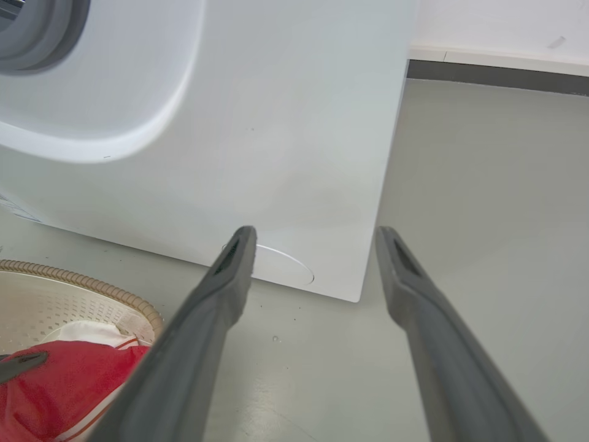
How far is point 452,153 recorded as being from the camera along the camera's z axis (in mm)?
562

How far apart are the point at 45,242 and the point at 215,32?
58.1cm

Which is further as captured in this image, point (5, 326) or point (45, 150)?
point (5, 326)

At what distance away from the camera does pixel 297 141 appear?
0.184 m

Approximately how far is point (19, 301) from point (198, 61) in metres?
0.411

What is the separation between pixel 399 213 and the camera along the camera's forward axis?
499 millimetres

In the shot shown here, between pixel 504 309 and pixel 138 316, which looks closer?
pixel 138 316

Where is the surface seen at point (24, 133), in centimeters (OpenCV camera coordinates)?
(-27.0, -8.8, 30.5)

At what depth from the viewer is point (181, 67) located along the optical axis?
0.177 meters

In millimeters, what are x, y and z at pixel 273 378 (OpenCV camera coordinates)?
(-26, 198, 382)

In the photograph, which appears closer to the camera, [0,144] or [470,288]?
[0,144]

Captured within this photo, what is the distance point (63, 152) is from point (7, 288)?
0.197 meters

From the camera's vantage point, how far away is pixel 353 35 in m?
0.124

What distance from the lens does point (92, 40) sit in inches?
7.65

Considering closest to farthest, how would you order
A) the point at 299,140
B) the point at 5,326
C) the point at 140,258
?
the point at 299,140
the point at 5,326
the point at 140,258

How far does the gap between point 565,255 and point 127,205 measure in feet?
1.964

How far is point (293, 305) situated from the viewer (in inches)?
16.98

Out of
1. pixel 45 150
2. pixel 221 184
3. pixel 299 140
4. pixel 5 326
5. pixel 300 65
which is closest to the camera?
pixel 300 65

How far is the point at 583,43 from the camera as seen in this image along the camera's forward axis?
536mm

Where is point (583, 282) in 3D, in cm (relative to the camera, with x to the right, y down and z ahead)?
(41.1, 8.8, 39.8)

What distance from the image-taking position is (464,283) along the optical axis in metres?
0.420

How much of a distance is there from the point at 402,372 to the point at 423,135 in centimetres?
44.7

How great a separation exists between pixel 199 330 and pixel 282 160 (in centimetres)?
14.8
